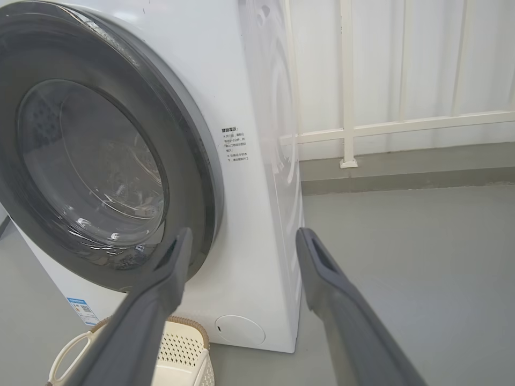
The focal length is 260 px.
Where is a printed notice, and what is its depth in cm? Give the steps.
Pixel: (234, 135)
Edge pixels: (232, 127), (237, 161)
Size in the image = sqrt((237 - 232)**2 + (161 - 127)**2) = 34 px
Real size ~ 4.3 cm
Distance = focal length * real size / size in the image = 260 * 4.3 / 34 = 32.9 cm
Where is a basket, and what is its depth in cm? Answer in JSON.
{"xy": [184, 363], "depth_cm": 50.7}
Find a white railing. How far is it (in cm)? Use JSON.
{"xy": [513, 114], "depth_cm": 85.3}
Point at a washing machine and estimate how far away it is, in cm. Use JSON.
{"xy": [115, 99], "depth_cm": 31.8}
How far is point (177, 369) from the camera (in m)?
0.519
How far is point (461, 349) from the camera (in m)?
0.464
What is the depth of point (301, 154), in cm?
110.1
